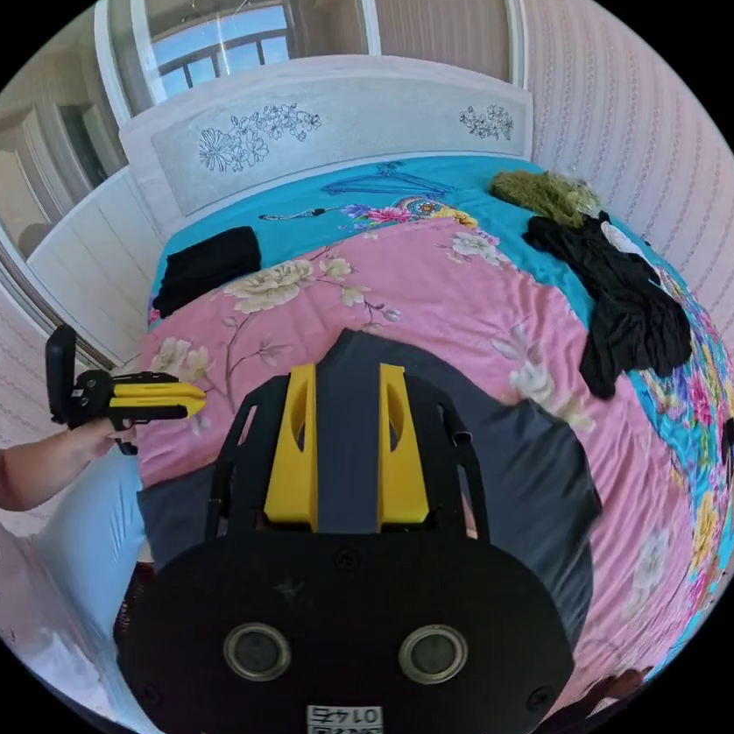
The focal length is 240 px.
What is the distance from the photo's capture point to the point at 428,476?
0.225 feet

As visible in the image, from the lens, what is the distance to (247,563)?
0.04 meters

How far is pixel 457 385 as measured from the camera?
290mm

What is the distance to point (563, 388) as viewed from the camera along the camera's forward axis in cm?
28.3

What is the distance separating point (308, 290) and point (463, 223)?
40.9 cm

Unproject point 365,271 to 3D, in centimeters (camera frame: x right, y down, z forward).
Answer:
(-0.1, -16.8, 41.0)

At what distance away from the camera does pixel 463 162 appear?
0.77 metres

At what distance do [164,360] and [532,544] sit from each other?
1.958 feet

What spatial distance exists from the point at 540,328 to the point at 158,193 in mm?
1056

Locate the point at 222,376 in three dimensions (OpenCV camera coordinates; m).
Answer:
(-0.207, 0.013, 0.312)

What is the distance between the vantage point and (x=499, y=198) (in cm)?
61.1

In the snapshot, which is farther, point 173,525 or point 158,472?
point 158,472

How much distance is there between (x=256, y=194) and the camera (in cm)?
63.3

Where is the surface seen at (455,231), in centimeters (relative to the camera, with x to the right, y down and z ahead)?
(20.1, -29.8, 47.9)

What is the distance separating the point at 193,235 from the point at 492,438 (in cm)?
88.1

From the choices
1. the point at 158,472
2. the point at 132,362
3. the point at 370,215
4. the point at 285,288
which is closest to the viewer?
the point at 158,472

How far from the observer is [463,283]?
1.249 feet

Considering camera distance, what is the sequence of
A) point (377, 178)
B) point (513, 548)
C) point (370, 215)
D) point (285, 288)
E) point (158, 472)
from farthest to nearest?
point (377, 178)
point (370, 215)
point (285, 288)
point (158, 472)
point (513, 548)

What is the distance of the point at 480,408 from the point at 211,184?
0.92 meters

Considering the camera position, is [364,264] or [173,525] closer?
[173,525]

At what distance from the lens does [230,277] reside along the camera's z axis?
0.44 meters

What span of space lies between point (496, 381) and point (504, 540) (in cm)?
19.3

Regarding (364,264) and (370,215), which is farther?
(370,215)
